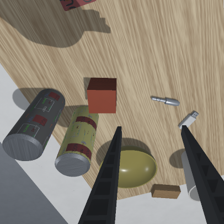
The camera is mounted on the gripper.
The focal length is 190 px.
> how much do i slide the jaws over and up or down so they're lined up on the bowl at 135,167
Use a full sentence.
The alignment correction needed for the bowl at 135,167 in the tool frame is 0.014 metres to the left and 0.317 metres down.
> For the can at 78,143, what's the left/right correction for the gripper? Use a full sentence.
Seen from the wrist camera, the can at 78,143 is offset from the fingertips by 0.102 metres to the left.
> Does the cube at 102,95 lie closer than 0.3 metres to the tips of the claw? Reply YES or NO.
YES.
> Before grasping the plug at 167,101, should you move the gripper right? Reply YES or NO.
YES.
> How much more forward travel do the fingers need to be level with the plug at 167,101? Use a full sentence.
In the pointing direction, the distance still to close between the jaws and the plug at 167,101 is 0.231 metres.
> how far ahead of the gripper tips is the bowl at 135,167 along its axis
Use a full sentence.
The approach depth from the fingertips to the bowl at 135,167 is about 0.241 metres.
